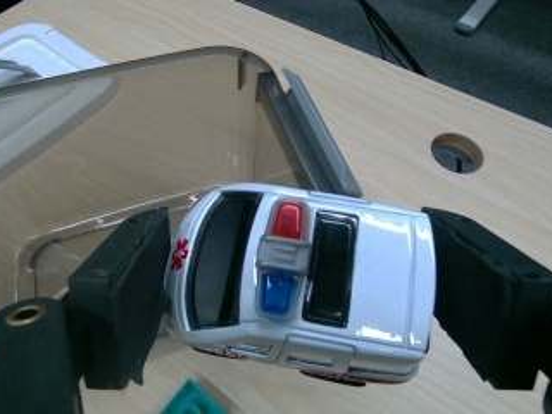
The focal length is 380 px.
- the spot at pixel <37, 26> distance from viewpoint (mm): 426
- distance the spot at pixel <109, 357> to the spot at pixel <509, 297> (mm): 73
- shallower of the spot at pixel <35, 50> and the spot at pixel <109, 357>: spot at pixel <109, 357>
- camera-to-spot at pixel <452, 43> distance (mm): 1473
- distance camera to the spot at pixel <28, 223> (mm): 293
